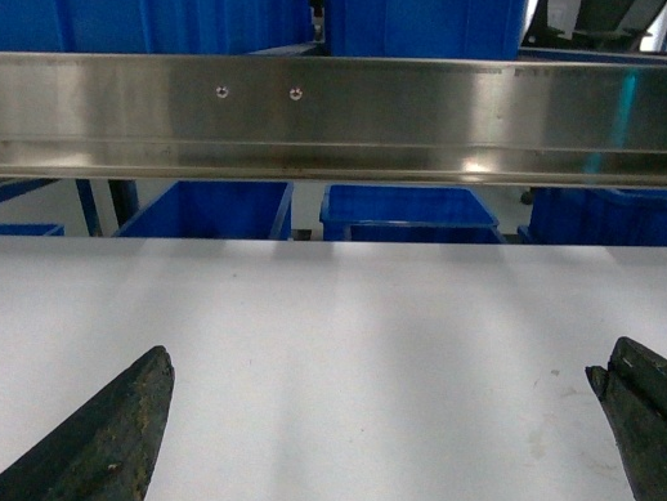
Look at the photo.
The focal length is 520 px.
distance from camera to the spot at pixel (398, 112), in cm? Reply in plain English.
The depth of the spot at pixel (398, 112) is 40.8 centimetres.
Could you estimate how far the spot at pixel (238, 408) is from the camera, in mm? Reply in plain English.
The spot at pixel (238, 408) appears at a camera distance of 340 millimetres.
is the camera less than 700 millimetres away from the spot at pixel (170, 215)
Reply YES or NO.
NO
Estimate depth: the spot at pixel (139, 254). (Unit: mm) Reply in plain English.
In this image, the depth of the spot at pixel (139, 254) is roughly 495 millimetres.
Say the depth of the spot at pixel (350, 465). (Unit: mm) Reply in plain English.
The camera is separated from the spot at pixel (350, 465) by 305 millimetres.
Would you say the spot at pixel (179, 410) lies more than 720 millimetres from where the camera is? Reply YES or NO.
NO
